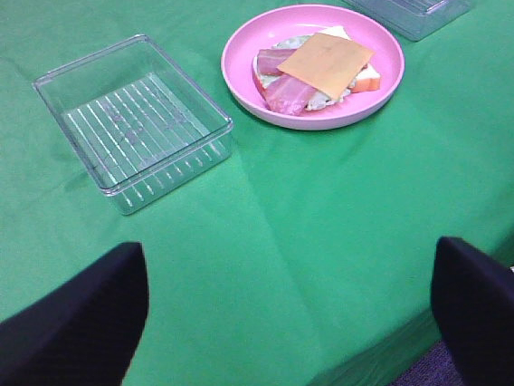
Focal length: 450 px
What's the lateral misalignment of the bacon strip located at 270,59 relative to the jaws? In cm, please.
left 1.5 cm
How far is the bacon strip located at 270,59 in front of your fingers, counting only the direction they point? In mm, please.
420 mm
